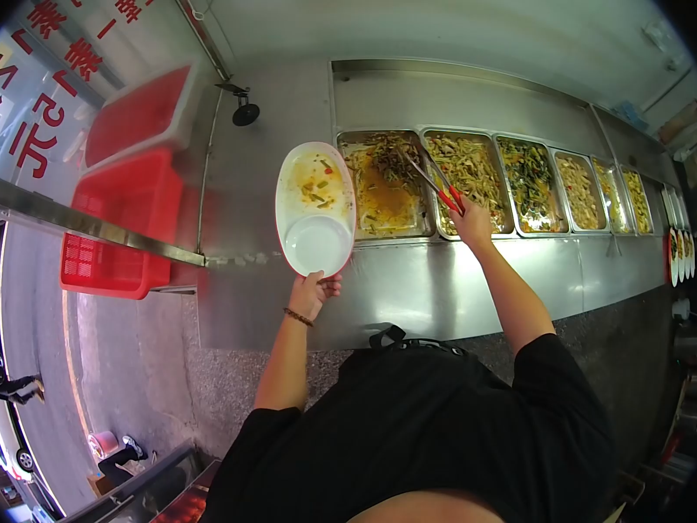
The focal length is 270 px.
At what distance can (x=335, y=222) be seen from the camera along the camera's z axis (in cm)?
57.0

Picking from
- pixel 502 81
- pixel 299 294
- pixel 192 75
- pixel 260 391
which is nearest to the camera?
pixel 260 391

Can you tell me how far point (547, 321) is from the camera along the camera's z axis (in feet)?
1.149

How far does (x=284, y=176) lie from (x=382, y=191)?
27.5 centimetres

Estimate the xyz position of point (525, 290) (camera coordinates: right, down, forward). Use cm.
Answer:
(31.7, 5.1, 39.9)

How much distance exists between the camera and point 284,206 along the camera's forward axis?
0.602 m

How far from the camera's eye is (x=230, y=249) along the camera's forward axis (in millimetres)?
670

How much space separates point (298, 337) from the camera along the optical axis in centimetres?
50.3

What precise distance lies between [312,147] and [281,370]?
522mm

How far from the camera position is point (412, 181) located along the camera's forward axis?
0.727 meters

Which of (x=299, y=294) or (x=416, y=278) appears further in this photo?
(x=416, y=278)

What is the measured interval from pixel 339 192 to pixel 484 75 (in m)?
0.805

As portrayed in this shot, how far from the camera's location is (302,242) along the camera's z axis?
56.5 cm

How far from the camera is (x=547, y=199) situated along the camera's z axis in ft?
2.324

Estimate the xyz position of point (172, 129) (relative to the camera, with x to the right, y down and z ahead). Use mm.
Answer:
(-491, -376, 566)

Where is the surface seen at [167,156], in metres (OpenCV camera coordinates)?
(-0.485, -0.288, 0.561)

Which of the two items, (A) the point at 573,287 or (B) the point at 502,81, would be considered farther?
(B) the point at 502,81

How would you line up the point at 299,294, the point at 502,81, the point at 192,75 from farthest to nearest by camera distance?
the point at 502,81, the point at 192,75, the point at 299,294

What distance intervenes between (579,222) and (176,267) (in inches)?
52.83

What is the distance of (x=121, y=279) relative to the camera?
0.653 m

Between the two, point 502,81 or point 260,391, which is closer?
point 260,391

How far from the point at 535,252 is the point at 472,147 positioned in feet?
1.249

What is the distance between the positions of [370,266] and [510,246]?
40.1 centimetres
